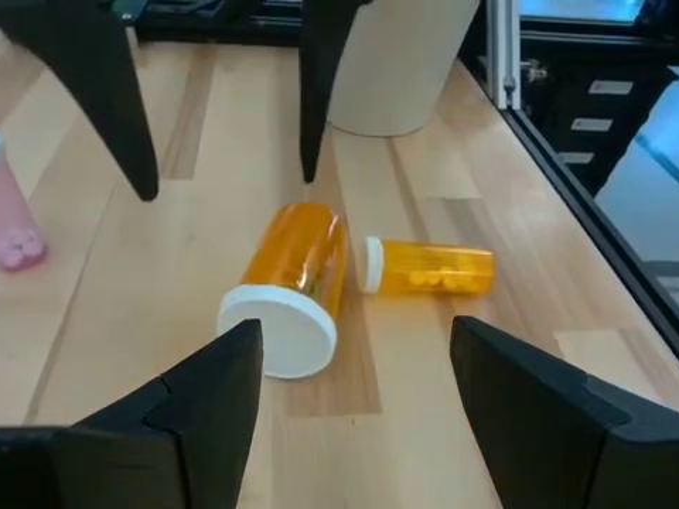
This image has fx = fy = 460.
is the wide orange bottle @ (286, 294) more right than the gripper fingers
No

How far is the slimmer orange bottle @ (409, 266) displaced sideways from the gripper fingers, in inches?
1.3 in to the right

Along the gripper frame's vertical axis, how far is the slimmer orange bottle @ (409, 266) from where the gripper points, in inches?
0.8 in down

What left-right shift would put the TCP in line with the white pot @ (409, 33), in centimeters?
4.6 cm to the right

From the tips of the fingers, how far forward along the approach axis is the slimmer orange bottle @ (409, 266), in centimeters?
Around 10.2 cm

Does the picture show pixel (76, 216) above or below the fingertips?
Above

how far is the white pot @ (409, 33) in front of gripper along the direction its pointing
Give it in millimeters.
Around 207 mm

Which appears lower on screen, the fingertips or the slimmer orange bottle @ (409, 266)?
The fingertips

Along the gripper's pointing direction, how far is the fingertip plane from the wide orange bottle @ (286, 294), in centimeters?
Around 5.1 cm

